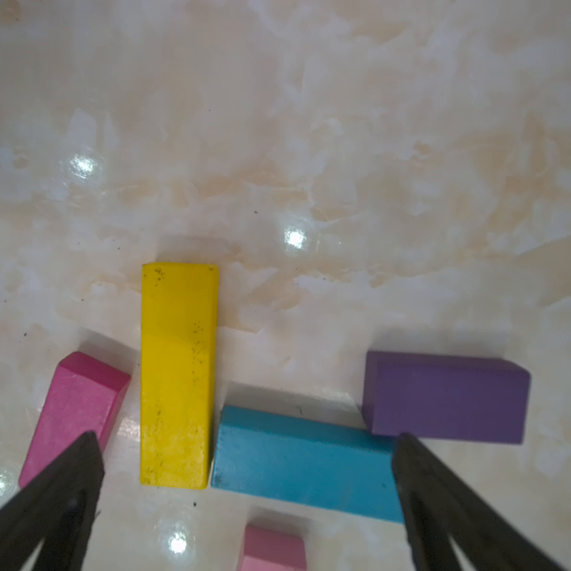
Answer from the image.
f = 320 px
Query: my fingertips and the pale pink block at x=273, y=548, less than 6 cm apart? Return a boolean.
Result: false
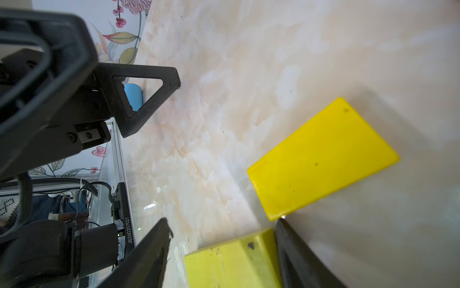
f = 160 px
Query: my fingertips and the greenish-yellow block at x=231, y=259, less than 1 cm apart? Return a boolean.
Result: false
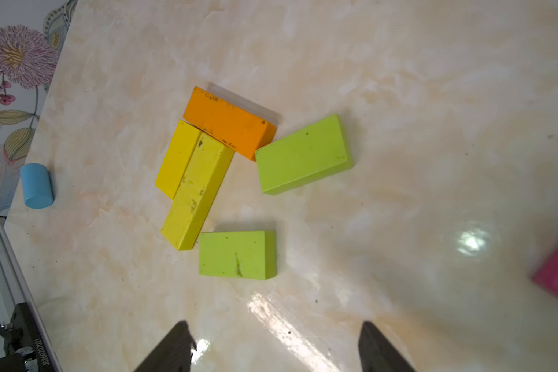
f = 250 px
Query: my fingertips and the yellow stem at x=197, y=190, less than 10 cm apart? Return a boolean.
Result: false
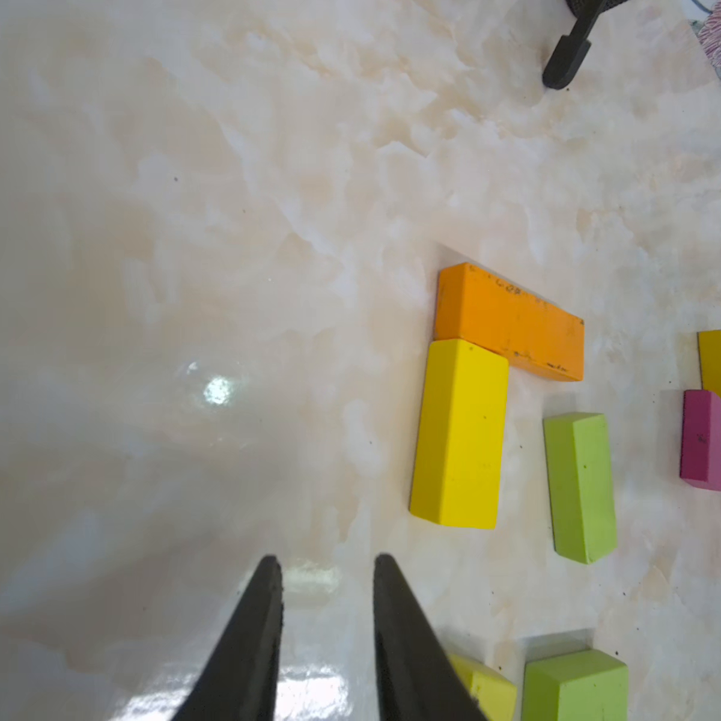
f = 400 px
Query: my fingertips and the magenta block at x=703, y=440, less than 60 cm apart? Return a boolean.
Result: true
